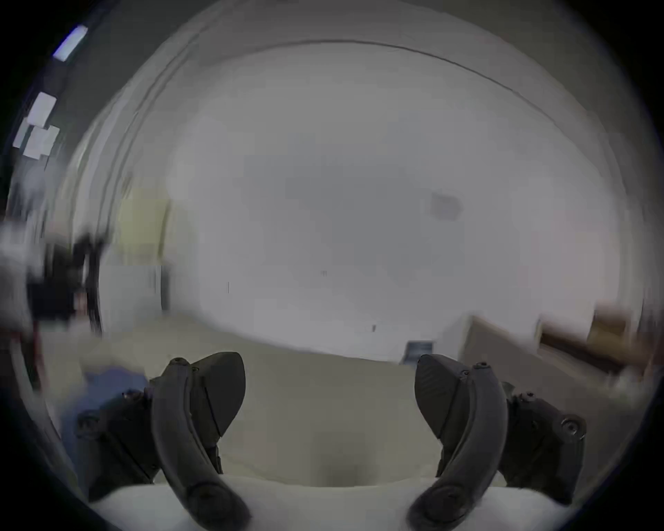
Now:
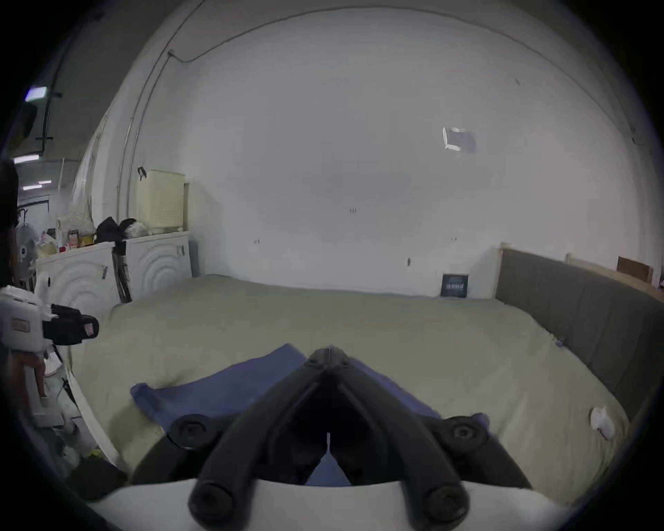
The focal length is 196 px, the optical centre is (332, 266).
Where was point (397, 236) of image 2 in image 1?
[365, 303]
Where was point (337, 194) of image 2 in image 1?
[309, 253]
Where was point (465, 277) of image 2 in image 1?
[429, 344]
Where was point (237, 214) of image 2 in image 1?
[210, 255]
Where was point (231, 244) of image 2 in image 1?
[202, 284]
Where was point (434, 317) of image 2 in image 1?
[390, 392]
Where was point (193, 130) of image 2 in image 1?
[181, 154]
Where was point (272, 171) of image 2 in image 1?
[248, 218]
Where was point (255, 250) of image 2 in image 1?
[224, 295]
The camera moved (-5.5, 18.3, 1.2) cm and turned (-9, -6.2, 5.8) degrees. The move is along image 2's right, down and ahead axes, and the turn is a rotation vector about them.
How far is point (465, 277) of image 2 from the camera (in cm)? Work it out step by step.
Same point in image 1: (429, 344)
Lens distortion: too large to triangulate
Depth by eye ≈ 102.5 cm
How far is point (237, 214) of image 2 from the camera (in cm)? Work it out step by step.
Same point in image 1: (210, 255)
Lens distortion: too large to triangulate
Depth by eye ≈ 127.4 cm
